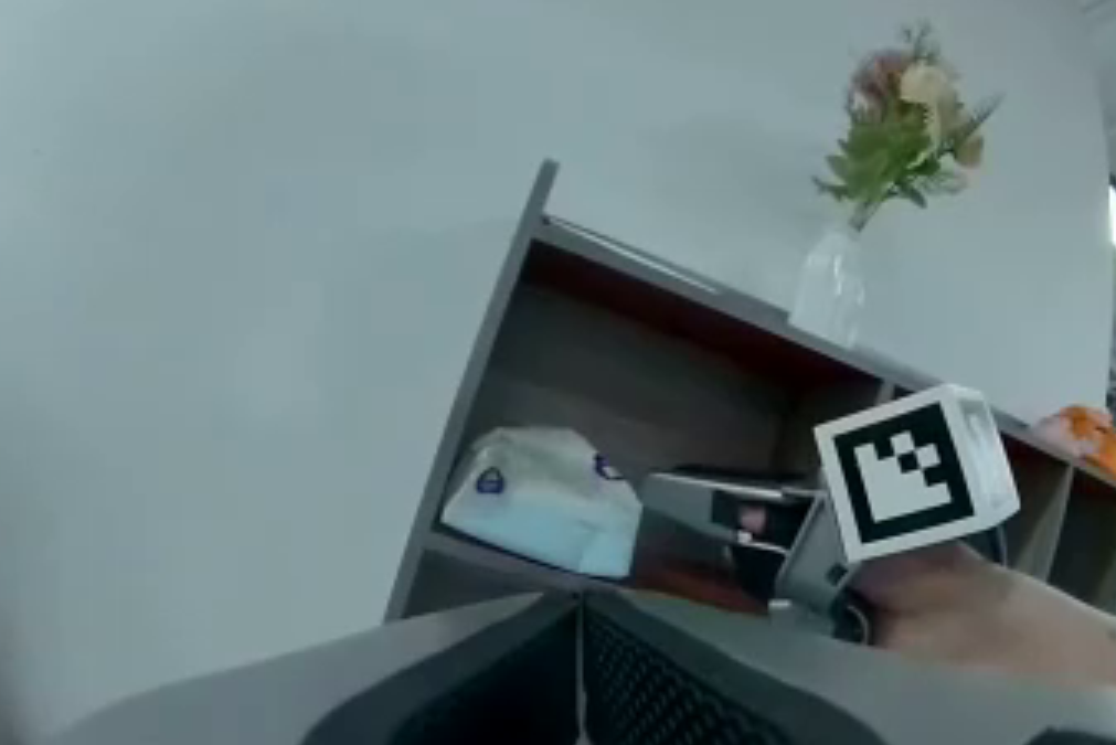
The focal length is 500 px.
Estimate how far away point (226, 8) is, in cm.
44.2
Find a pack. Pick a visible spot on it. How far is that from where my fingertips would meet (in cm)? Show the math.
Where the fingertips would meet: at (620, 566), depth ≈ 11.0 cm
Pack: at (544, 501), depth ≈ 31.8 cm
Ahead = object depth − fingertip depth = 31.8 − 11.0 = 20.8 cm
Right of the fingertips ≈ -3.5 cm
Down from the fingertips ≈ 5.5 cm
Distance = √(ahead² + right² + down²) = √(20.8² + (-3.5)² + 5.5²) = 21.8 cm
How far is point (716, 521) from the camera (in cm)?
27.4
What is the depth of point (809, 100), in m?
0.554
